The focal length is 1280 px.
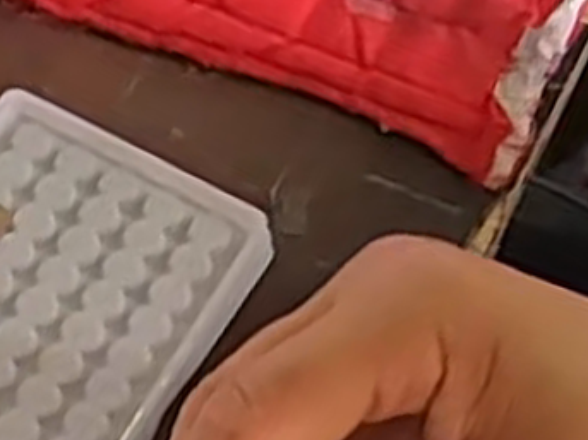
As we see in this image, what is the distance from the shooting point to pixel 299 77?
17.23 inches

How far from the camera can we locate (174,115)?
43.8 centimetres

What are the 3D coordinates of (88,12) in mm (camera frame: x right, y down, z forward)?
(-71, -72, 444)

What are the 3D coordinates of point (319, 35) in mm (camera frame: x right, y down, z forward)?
(8, -62, 441)

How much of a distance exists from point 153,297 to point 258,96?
94 millimetres

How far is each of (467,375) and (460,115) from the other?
0.655 ft

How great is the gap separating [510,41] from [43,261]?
0.583ft

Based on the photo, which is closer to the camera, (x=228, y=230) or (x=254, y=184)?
(x=228, y=230)

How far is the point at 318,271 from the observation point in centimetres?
41.5

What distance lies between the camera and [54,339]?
36.8cm

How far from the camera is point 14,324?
14.56 inches

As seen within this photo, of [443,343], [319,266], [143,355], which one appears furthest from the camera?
[319,266]

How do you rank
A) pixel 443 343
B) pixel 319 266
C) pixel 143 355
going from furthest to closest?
pixel 319 266, pixel 143 355, pixel 443 343

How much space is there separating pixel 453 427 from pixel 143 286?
0.151 metres

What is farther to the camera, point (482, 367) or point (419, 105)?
point (419, 105)

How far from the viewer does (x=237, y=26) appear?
443 millimetres

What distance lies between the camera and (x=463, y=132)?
0.431 m

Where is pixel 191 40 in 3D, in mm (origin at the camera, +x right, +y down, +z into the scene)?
(-35, -61, 441)

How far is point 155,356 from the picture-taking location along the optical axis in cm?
36.9

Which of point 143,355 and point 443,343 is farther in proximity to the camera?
point 143,355

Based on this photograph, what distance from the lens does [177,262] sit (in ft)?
1.254

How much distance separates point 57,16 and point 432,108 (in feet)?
0.433

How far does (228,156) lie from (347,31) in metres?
0.059
